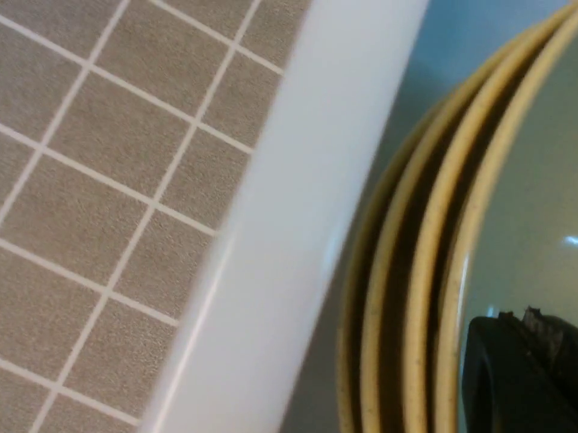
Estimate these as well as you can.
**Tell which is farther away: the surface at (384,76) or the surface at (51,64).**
The surface at (51,64).

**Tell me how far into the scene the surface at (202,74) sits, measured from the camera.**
About 24.1 cm.

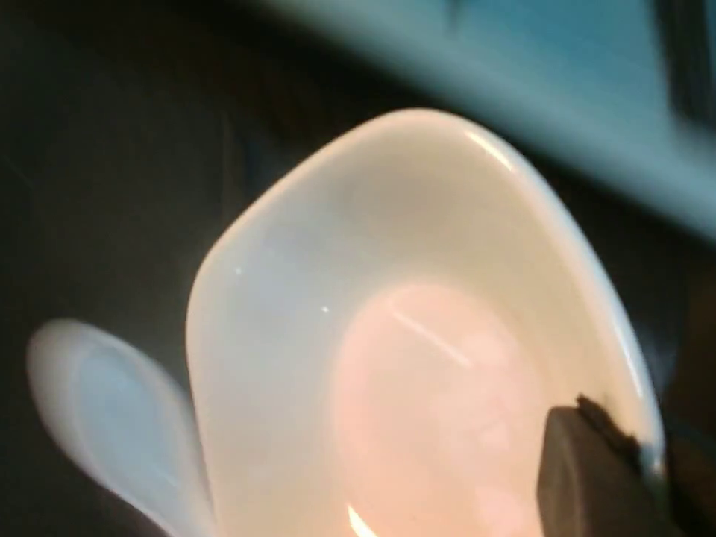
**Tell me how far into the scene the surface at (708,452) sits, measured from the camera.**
About 8.6 cm.

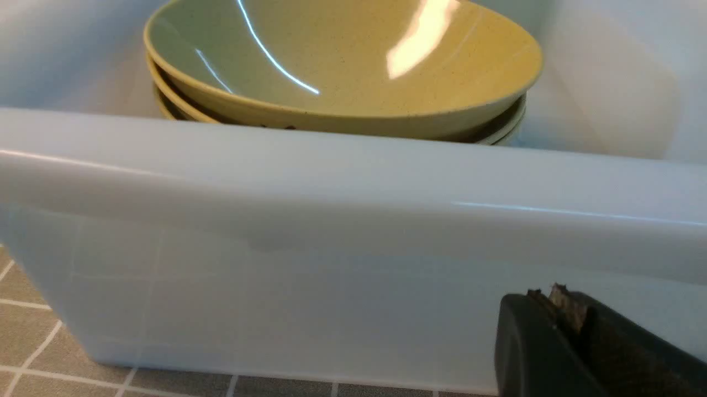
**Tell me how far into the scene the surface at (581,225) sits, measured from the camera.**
About 12.9 cm.

